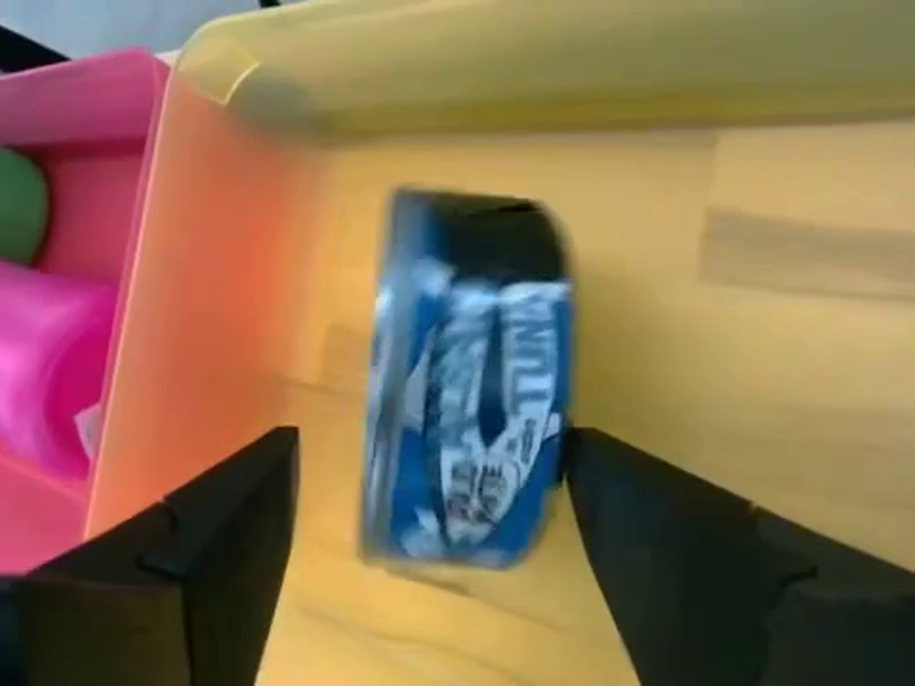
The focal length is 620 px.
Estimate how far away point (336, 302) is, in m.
0.23
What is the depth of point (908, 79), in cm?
13.1
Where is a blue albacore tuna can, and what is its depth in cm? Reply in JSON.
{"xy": [475, 332], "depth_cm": 11.2}
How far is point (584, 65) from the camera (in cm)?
14.6
